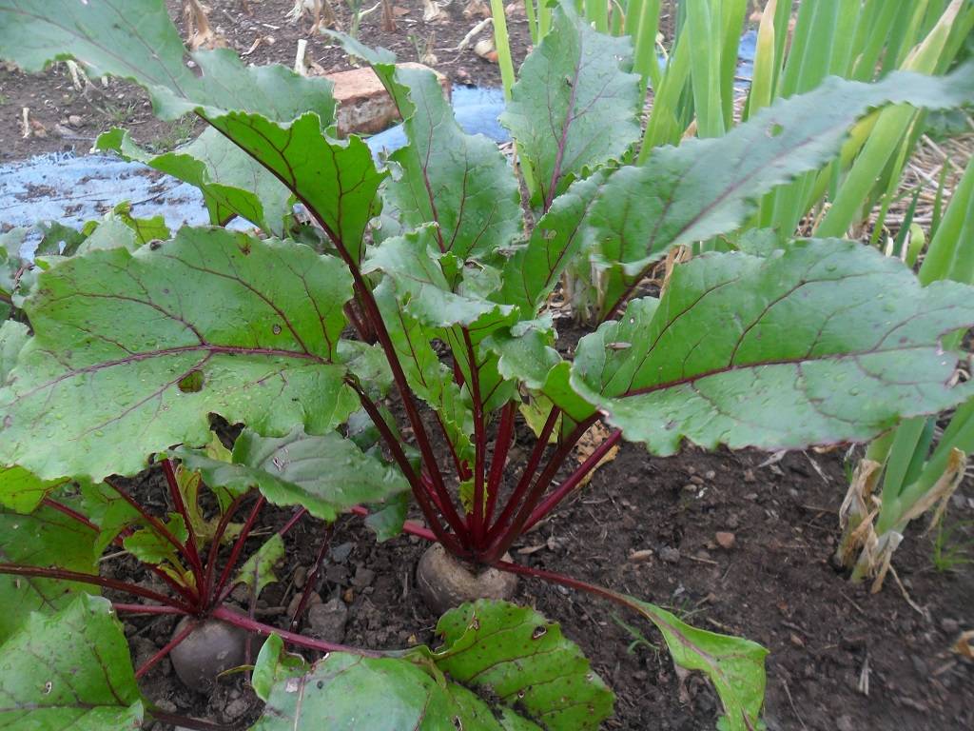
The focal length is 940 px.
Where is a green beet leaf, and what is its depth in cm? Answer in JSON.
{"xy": [302, 472], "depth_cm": 52.6}
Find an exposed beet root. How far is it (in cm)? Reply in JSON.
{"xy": [458, 581], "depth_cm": 59.5}
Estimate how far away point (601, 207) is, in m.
0.48
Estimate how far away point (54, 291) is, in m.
0.44
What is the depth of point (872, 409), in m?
0.38
